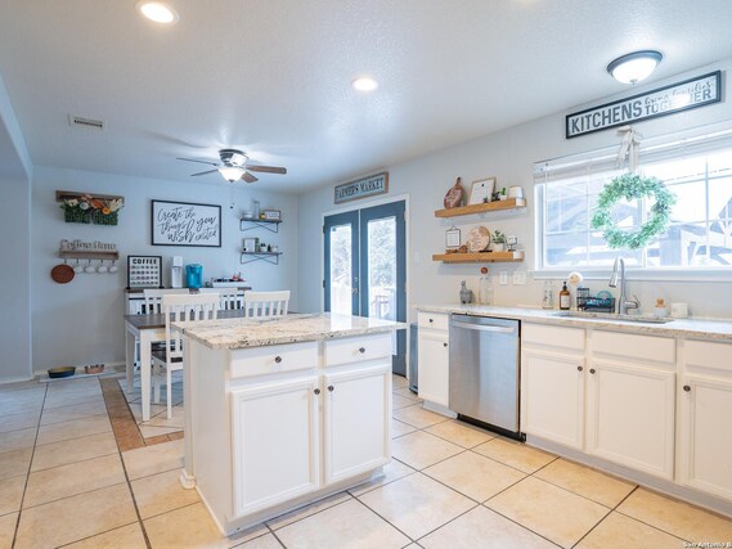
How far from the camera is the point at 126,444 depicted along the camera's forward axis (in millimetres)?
2961

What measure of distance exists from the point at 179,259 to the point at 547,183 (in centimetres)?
440

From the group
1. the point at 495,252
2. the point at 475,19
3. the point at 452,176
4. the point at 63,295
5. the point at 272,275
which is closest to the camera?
the point at 475,19

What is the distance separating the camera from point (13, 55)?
2.41 m

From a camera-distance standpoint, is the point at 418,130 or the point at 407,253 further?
the point at 407,253

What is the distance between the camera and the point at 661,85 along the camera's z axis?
2.61 m

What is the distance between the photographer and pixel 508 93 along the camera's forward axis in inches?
111

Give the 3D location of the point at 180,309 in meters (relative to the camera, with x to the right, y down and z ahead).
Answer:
(-1.49, 0.28, 3.43)

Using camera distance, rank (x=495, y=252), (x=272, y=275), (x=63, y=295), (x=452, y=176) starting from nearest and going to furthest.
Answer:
1. (x=495, y=252)
2. (x=452, y=176)
3. (x=63, y=295)
4. (x=272, y=275)

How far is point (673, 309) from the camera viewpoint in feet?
8.20

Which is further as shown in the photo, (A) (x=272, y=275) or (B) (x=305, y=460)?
(A) (x=272, y=275)

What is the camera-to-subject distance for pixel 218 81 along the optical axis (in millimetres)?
2711

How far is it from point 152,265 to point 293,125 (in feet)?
9.80

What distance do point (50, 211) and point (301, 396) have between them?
4.53m

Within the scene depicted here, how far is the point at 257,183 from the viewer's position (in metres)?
5.75

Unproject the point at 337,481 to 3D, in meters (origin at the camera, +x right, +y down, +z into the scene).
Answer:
(-0.14, 1.07, 2.17)

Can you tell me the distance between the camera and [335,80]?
2674 millimetres

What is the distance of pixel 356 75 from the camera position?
260 cm

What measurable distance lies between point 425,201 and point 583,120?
1700mm

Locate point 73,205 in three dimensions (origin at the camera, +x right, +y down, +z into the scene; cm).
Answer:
(-331, -79, 488)

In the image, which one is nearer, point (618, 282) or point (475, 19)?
point (475, 19)

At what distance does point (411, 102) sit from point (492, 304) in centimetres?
182

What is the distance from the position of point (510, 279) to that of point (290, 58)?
2.37 m
